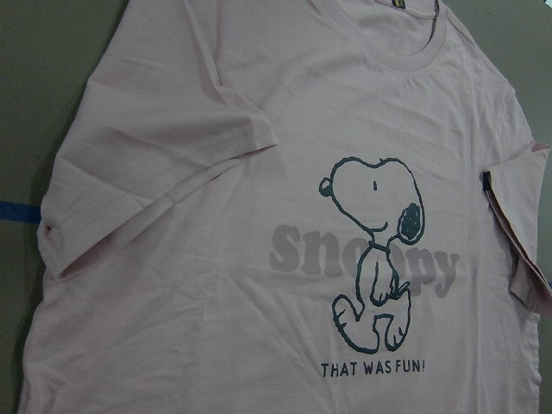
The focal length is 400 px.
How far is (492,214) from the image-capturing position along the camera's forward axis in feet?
1.44

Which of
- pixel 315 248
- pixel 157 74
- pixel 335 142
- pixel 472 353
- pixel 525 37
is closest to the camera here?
pixel 157 74

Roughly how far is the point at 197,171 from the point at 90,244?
85mm

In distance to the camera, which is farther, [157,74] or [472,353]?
[472,353]

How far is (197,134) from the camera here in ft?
0.91

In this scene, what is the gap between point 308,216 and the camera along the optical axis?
0.32 meters

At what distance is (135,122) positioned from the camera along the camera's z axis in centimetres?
26.0

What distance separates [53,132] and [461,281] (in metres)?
0.38

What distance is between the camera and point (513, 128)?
19.13 inches

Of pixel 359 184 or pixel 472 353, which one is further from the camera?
pixel 472 353

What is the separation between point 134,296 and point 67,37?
6.55 inches

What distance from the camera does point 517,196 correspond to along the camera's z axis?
1.525 ft

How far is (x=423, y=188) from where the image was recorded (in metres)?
0.39

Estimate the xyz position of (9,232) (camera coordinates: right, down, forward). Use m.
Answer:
(-0.148, 0.013, 0.222)

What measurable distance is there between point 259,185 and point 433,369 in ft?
0.76

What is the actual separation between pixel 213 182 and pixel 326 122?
11.9 cm

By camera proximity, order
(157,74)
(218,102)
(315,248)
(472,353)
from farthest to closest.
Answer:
1. (472,353)
2. (315,248)
3. (218,102)
4. (157,74)

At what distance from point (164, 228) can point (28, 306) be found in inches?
3.40

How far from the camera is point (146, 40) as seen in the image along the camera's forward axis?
27.2cm

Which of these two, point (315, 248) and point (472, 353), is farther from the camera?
point (472, 353)

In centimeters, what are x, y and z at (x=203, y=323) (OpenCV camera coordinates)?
(-4.9, 7.6, 26.6)

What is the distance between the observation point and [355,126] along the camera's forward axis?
1.174 ft

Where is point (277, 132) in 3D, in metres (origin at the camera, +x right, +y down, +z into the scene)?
(0.001, -0.060, 0.315)
